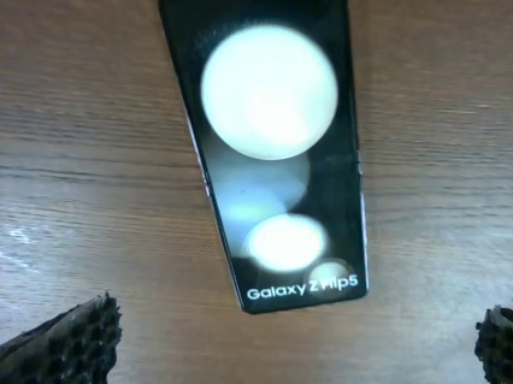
How far does the TCP still need to travel forward to reach the level of the small black glossy smartphone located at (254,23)?
Answer:
About 8.7 cm along the axis.
alignment move for the small black glossy smartphone?
Answer:
Move 1.9 cm to the left and 6.3 cm up to align with the small black glossy smartphone.
